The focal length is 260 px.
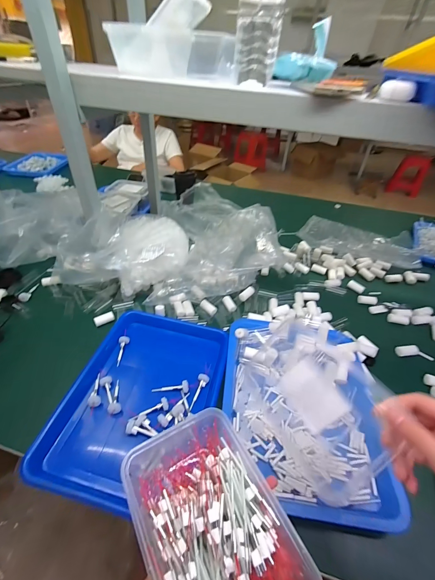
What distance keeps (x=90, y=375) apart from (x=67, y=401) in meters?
0.06

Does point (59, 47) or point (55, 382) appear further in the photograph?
point (55, 382)

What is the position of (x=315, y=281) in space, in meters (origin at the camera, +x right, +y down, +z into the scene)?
(0.282, -0.024, 0.765)

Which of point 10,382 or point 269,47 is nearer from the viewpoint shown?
point 269,47

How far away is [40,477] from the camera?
379mm

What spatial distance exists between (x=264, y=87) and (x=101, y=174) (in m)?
1.70

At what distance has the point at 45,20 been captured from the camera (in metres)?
0.40

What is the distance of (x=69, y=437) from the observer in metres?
0.42

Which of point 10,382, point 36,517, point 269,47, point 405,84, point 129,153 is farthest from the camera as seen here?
point 129,153

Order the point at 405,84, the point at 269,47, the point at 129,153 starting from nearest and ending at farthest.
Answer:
the point at 405,84, the point at 269,47, the point at 129,153

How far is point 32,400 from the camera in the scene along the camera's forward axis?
0.61 metres

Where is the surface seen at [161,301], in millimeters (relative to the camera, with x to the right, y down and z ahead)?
(-136, 27, 636)

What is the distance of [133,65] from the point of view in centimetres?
48.6

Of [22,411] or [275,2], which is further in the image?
[22,411]

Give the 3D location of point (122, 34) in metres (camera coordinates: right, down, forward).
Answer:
(-0.173, -0.463, 0.461)

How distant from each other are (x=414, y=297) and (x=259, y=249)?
48.2 centimetres

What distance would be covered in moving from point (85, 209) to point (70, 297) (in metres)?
0.21

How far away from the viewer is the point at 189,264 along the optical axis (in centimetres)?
71.0

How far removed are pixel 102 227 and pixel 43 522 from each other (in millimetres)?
829

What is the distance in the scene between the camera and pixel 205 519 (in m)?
0.23

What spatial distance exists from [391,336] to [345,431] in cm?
29.4

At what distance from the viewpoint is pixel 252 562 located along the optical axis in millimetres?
215

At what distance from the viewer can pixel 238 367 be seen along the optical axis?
51.9 cm
